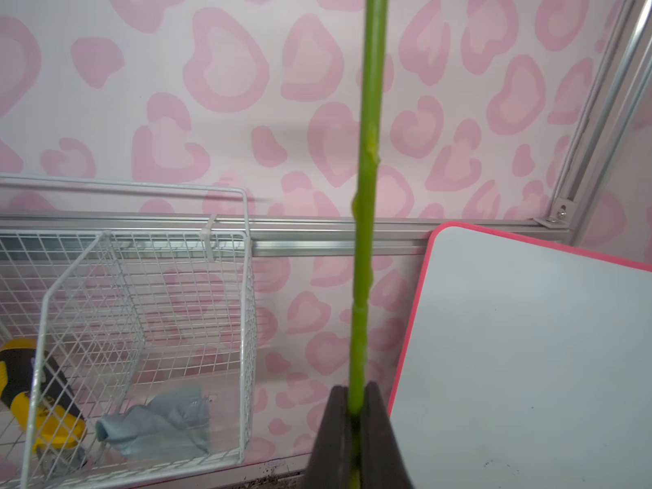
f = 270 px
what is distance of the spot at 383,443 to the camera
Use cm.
6.6 cm
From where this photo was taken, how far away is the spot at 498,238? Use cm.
26.2 cm
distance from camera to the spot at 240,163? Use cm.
28.6 cm
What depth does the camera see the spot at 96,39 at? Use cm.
23.4 cm
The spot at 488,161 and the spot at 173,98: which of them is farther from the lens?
The spot at 488,161
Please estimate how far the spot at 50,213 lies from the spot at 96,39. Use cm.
14.5 cm
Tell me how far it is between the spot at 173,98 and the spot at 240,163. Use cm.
7.3 cm
